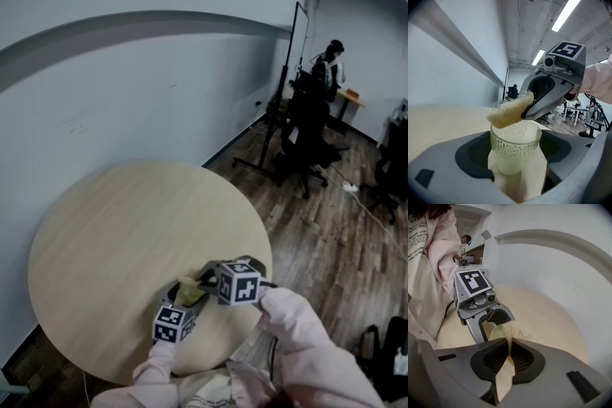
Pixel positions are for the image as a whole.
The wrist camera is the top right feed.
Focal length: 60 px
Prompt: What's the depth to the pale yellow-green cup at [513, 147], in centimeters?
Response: approximately 5.2 centimeters

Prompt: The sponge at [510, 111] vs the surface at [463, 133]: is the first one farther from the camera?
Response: no

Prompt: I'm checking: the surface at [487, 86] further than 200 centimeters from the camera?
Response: no

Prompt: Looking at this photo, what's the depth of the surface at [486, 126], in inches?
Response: approximately 9.5 inches

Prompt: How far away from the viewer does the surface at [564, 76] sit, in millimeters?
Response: approximately 77 millimeters

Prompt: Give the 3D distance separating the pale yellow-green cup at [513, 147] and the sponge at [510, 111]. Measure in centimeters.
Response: approximately 4.2 centimeters

